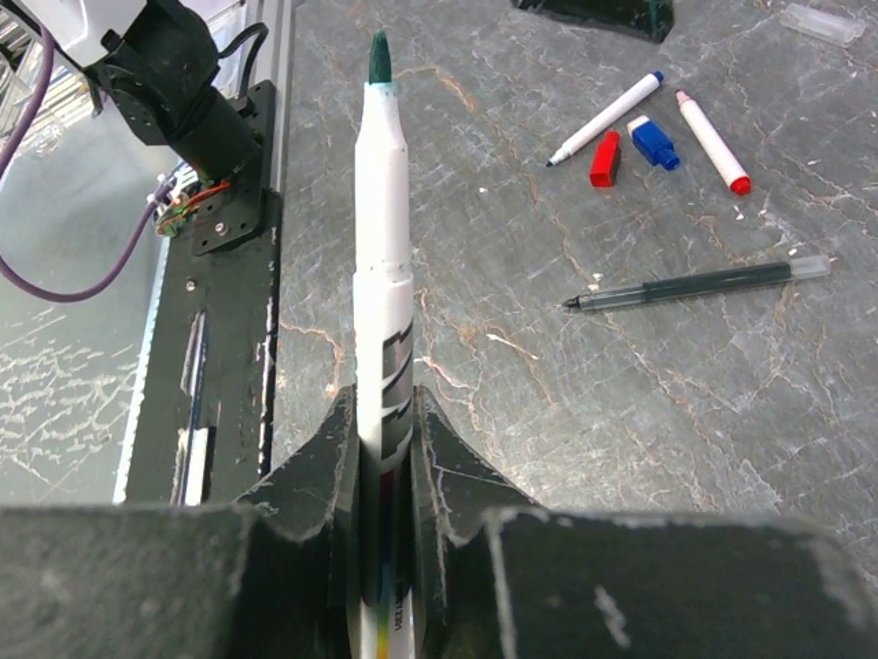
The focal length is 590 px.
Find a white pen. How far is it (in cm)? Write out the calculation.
Pixel: (630, 99)
Edge pixels: (547, 165), (660, 74)
Apparent size = √((660 − 547)² + (165 − 74)²) = 145 px
Real size ≈ 8.4 cm
Distance from the camera = focal length × real size ÷ apparent size = 590 × 8.4 ÷ 145 = 34.2 cm
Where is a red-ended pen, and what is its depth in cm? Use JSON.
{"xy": [730, 170], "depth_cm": 30.2}
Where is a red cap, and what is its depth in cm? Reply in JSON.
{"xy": [605, 164], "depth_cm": 33.6}
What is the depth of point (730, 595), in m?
0.032
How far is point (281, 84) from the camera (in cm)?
57.0
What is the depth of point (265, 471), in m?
0.362
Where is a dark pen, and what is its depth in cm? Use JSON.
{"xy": [811, 267], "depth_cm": 26.1}
